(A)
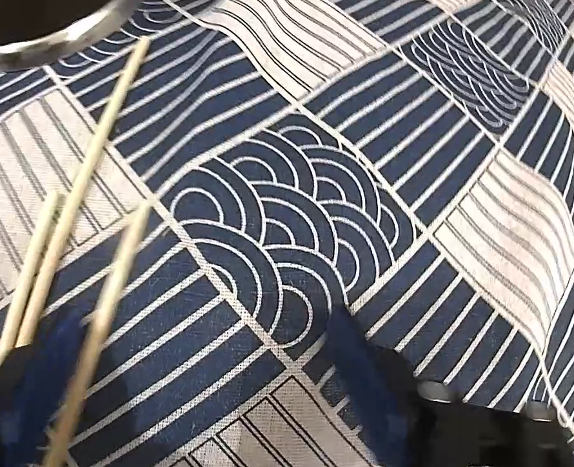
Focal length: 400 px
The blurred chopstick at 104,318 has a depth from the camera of 11.5 cm.
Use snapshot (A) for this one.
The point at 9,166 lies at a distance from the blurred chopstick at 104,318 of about 7.5 cm.
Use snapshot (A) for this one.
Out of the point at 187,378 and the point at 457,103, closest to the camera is the point at 187,378.
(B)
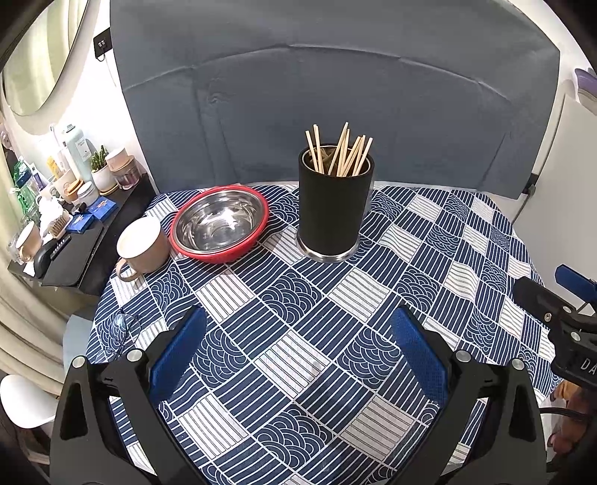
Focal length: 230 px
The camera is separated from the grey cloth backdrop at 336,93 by 37.2 cm.
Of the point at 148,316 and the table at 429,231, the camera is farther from the table at 429,231.
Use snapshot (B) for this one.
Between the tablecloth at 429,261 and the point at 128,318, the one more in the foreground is the point at 128,318.
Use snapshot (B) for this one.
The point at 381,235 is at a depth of 42.4 cm.
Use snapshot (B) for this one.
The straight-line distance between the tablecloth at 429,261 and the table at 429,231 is 8.6 cm.
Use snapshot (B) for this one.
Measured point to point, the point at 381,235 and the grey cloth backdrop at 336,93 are 29.2 cm apart.
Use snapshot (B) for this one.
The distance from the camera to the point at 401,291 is 34.3 cm.
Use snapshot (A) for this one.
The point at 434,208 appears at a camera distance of 15.5 cm.
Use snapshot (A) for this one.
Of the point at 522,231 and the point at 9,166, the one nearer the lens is the point at 9,166.
